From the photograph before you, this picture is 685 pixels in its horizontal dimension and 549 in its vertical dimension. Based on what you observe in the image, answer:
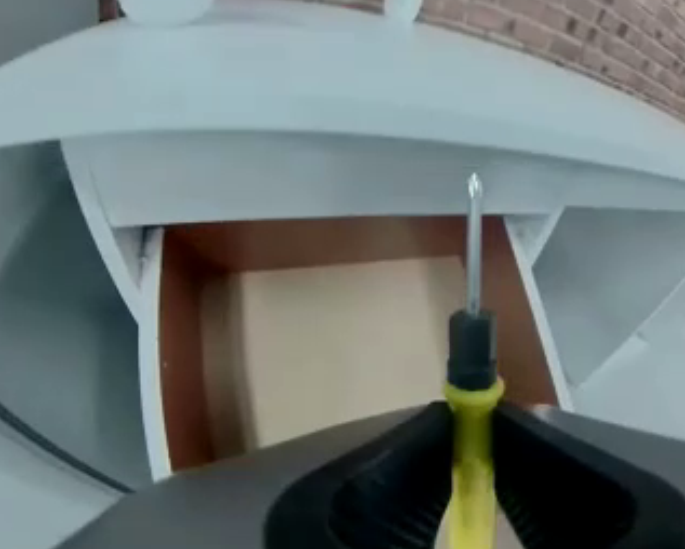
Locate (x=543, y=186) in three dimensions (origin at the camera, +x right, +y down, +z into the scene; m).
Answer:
(0.136, -0.062, 0.190)

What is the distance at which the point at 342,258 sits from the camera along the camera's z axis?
1.109ft

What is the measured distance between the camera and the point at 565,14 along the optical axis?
49.1 cm

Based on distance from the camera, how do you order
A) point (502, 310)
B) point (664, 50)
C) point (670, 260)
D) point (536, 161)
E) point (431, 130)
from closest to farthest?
1. point (431, 130)
2. point (536, 161)
3. point (502, 310)
4. point (670, 260)
5. point (664, 50)

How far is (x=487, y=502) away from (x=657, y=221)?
0.713 m

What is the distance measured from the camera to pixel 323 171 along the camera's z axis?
0.537 ft

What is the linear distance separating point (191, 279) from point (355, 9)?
0.540m

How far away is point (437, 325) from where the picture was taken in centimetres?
33.4

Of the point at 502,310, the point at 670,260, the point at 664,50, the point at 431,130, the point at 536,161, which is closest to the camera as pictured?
the point at 431,130

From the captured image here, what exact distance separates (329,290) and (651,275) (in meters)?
0.669

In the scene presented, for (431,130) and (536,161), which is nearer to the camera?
(431,130)

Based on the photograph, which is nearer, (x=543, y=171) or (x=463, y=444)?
(x=463, y=444)

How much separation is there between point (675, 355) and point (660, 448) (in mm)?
1323

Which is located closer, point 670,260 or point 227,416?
point 227,416

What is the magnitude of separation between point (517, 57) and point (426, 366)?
1.827ft

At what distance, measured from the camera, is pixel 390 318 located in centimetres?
33.3

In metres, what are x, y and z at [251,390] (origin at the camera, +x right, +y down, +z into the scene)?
(-0.084, 0.102, 0.299)

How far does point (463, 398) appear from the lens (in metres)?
0.094

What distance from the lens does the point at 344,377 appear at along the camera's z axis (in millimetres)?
310

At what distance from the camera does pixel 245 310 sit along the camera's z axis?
0.321 m

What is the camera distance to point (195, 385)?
267 mm

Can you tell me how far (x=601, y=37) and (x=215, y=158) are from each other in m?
0.957

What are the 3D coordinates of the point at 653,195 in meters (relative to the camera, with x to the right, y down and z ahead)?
(0.304, -0.078, 0.220)
